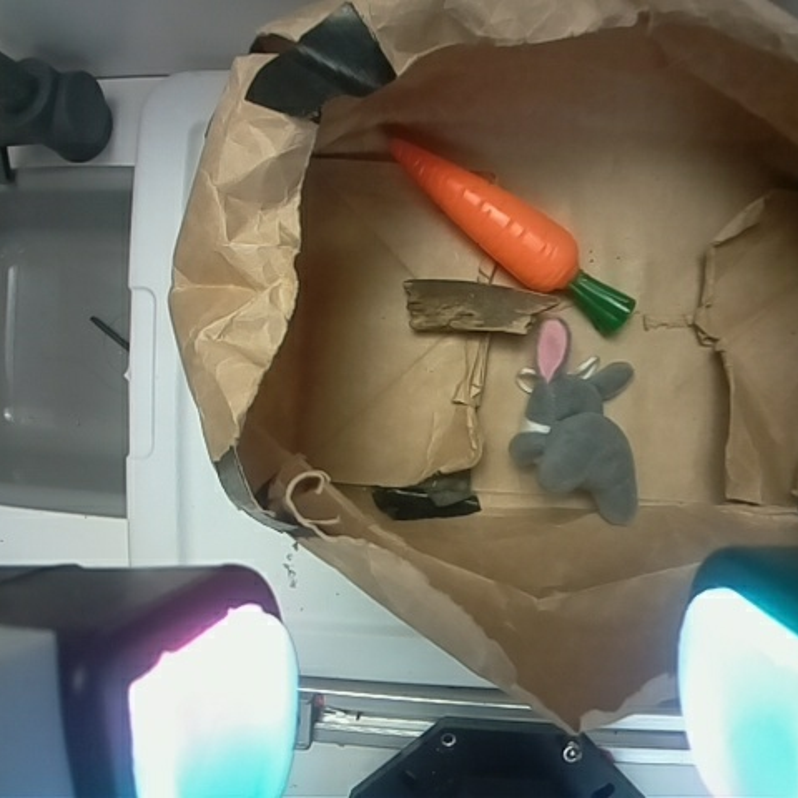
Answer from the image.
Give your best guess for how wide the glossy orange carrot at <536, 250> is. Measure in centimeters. 2.3 centimeters
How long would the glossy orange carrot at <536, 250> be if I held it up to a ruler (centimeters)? 9.0 centimeters
